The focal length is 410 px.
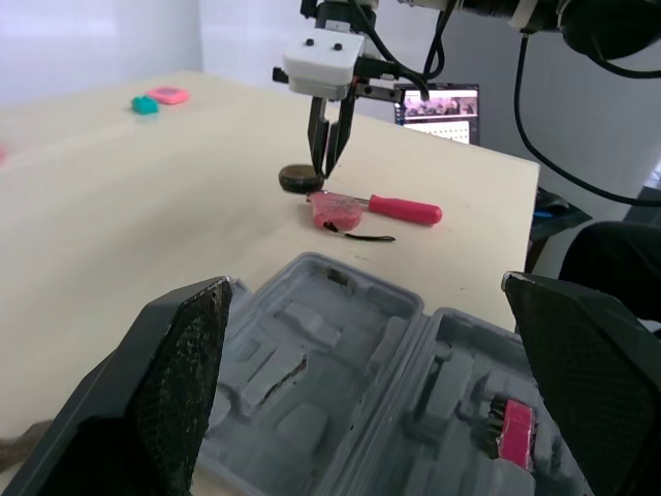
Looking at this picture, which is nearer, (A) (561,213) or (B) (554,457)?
(B) (554,457)

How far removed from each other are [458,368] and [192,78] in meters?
0.804

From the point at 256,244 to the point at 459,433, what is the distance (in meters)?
0.243

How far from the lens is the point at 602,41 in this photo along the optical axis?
29.1 cm

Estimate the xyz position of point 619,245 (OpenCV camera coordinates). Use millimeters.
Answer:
(598, -9, 847)

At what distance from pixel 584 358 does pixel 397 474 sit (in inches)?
7.20

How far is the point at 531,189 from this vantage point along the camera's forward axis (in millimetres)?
583

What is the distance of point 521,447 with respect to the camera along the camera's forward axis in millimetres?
232

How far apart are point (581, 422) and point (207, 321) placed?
74 millimetres

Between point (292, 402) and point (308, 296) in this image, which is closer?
point (292, 402)

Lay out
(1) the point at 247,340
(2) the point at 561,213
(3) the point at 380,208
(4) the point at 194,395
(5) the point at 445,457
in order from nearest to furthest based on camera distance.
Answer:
(4) the point at 194,395
(5) the point at 445,457
(1) the point at 247,340
(3) the point at 380,208
(2) the point at 561,213

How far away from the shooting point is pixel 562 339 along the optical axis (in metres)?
0.077

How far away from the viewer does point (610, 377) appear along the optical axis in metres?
0.064

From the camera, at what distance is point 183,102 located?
71.0cm

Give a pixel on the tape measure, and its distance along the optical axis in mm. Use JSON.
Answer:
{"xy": [334, 210], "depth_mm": 433}

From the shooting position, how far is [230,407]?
241 mm

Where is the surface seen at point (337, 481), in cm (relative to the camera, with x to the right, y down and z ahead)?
(0.1, 11.8, 20.6)

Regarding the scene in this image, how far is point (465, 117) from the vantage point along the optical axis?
3.321ft
